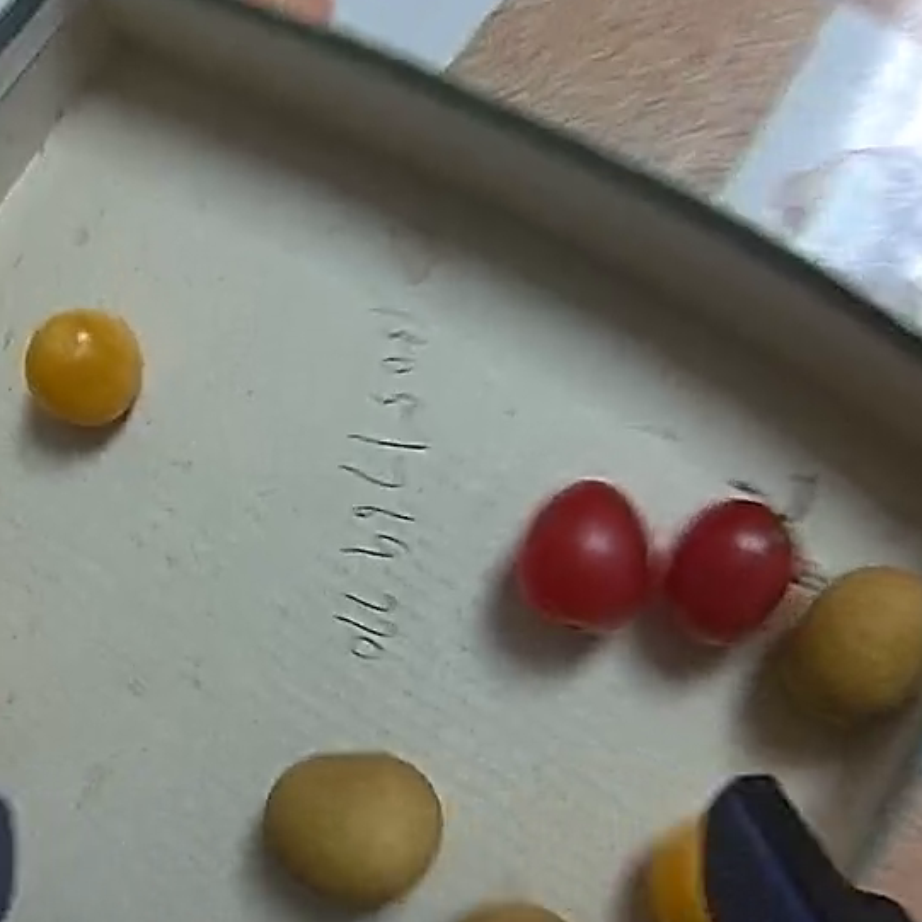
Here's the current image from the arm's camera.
| width of the red tomato at <583, 564> in scene | 2.1 cm |
| distance between the red tomato at <583, 564> and the tan round fruit at <357, 827> | 5.2 cm |
| camera-to-tan round fruit at <357, 827> distance | 15.4 cm |
| the tan round fruit at <357, 827> width | 2.8 cm |
